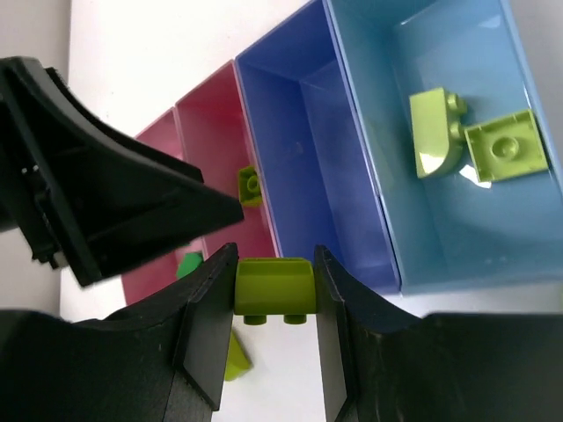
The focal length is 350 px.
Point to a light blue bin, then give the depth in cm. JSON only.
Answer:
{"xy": [467, 230], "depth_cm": 21.3}

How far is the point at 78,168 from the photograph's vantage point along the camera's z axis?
152mm

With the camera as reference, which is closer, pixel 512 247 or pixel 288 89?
pixel 512 247

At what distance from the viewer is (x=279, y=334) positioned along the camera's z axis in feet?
1.050

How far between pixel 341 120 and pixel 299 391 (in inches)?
9.42

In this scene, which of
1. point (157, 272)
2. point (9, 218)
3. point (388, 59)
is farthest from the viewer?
point (157, 272)

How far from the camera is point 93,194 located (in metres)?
0.158

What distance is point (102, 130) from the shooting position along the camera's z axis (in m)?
0.220

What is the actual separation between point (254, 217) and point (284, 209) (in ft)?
0.286

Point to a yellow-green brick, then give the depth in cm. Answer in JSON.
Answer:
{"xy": [274, 281], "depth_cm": 13.2}

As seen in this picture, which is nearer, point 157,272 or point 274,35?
point 274,35

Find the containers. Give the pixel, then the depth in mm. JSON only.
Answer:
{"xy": [303, 158], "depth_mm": 262}

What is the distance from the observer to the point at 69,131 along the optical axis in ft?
0.467

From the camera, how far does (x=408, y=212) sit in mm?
195

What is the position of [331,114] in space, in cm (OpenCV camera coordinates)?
(3.2, -7.3, 26.8)

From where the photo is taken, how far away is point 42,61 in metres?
0.566

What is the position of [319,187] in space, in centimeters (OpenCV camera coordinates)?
(2.4, -1.6, 27.0)

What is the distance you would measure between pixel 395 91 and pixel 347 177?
2.73 inches

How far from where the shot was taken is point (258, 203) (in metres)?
0.308

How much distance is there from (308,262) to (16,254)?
0.687 m
